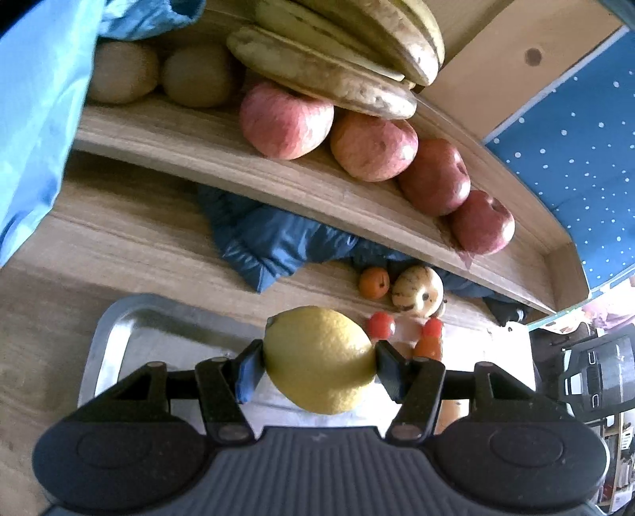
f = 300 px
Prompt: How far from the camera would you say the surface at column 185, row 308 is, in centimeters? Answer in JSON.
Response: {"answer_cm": 18.1}

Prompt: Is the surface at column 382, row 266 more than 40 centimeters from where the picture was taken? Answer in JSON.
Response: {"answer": false}

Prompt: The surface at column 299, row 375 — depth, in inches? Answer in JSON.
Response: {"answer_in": 4.9}

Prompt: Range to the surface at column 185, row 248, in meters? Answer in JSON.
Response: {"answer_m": 0.211}

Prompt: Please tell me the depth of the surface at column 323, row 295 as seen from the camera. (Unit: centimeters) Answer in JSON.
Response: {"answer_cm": 25.7}

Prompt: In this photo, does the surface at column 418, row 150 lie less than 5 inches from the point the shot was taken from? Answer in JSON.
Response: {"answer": false}

